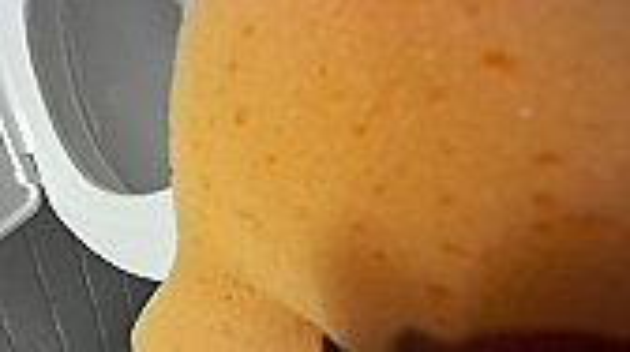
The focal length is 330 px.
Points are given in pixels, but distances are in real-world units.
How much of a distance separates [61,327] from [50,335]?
0.075 feet

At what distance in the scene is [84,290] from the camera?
2.514ft

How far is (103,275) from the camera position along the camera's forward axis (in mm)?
799

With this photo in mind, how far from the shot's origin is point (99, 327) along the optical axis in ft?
2.67

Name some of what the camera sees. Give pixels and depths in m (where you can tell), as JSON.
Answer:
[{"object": "white seat", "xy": [103, 215]}, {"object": "dark floor", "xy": [58, 282], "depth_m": 0.716}, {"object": "sponge", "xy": [403, 170]}]

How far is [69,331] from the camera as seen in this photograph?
755mm

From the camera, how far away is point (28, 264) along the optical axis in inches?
26.11

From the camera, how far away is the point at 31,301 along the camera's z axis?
68.0 centimetres

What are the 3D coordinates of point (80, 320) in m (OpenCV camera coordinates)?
(-0.535, 0.336, 0.772)

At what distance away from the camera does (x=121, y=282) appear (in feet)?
2.77

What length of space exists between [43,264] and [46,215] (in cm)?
10.6

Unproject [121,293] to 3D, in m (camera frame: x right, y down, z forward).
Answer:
(-0.479, 0.300, 0.848)

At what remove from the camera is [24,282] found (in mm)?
664
